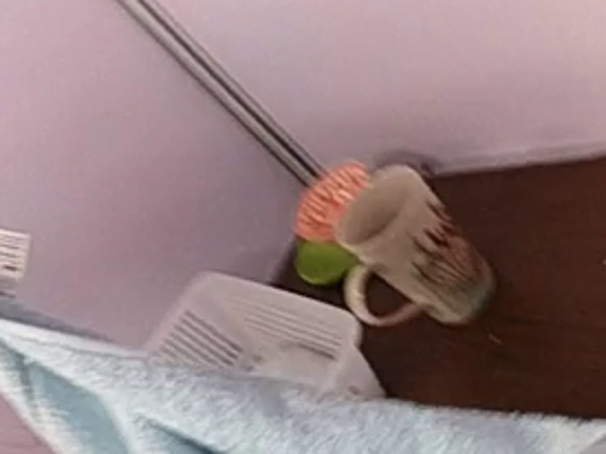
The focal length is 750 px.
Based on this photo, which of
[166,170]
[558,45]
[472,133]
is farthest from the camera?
[166,170]

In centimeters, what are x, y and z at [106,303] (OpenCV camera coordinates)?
(-24.6, 9.3, 91.3)

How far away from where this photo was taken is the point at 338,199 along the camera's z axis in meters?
0.935

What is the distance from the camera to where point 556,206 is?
0.703 meters

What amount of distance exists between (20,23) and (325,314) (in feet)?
1.727

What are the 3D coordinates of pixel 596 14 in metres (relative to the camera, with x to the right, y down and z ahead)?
(0.252, -0.188, 0.599)

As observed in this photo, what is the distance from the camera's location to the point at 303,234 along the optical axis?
0.912 meters

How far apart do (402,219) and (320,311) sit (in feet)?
0.418

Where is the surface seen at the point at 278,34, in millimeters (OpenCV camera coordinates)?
(-33, -228, 873)

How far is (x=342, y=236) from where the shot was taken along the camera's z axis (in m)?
0.671

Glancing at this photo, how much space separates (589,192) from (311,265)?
14.41 inches

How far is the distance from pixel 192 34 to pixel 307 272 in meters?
0.347

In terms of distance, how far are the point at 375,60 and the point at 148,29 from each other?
13.05 inches

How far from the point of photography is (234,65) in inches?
38.61

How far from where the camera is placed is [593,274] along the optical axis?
614mm

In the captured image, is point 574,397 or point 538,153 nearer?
point 574,397

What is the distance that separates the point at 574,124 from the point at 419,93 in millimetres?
181

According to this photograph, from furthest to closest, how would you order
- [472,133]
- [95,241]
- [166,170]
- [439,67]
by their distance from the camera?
[166,170], [95,241], [472,133], [439,67]

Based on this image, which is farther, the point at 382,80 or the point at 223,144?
the point at 223,144

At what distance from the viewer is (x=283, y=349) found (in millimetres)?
771

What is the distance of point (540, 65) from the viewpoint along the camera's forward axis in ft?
2.256

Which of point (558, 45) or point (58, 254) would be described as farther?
point (58, 254)

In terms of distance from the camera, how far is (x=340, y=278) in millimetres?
888
